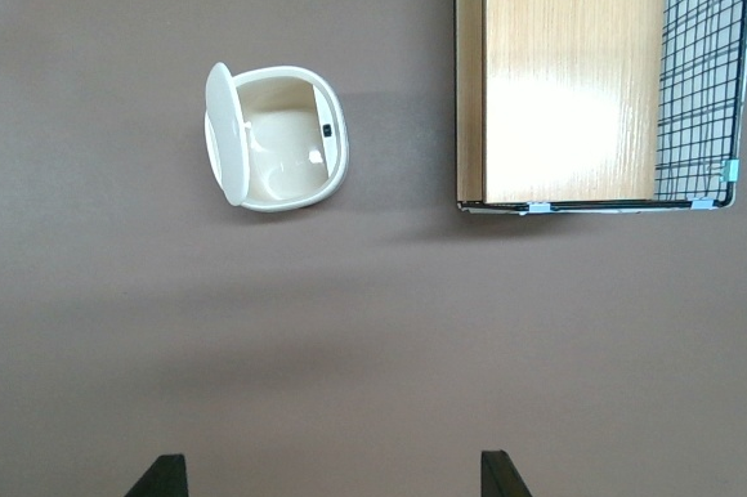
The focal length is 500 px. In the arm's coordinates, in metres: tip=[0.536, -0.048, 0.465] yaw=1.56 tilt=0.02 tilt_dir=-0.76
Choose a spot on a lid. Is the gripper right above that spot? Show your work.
Lid: at (228, 151)
Going straight down, the gripper lands at: (370, 265)
Error right in the image ≈ -0.124 m
Error up in the image ≈ 0.127 m
Image right, in the arm's axes = (cos(yaw), sin(yaw)) = (cos(1.56), sin(1.56)) = (0.011, 1.000)
Image up, in the arm's axes = (-sin(yaw), cos(yaw)) = (-1.000, 0.011)
Move = error right × image right + error up × image up = -0.124 × (0.011, 1.000) + 0.127 × (-1.000, 0.011) = (-0.128, -0.123) m
Goal = tip + move = (0.536, -0.048) + (-0.128, -0.123) = (0.408, -0.171) m
Distance to move = √((-0.128)² + (-0.123)²) = 0.178 m
Lined up (within 0.02 m)? 0.178 ≥ 0.02, so no
